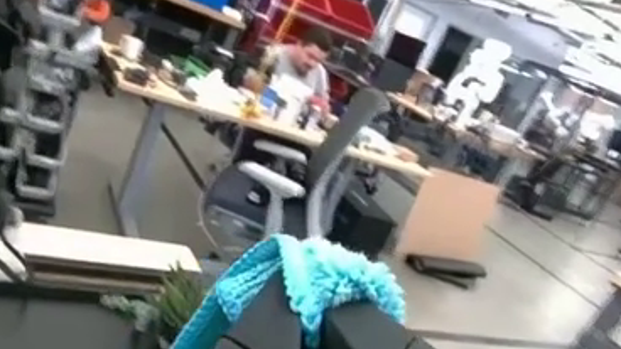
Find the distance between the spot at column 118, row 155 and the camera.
298.8 cm
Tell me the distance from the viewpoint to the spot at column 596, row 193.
518.0 cm
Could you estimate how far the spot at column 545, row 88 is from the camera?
496.5 cm
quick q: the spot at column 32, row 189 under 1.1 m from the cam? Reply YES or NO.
NO
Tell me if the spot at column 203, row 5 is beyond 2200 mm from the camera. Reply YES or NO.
YES
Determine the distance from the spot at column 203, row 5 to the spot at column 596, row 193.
380.6 cm
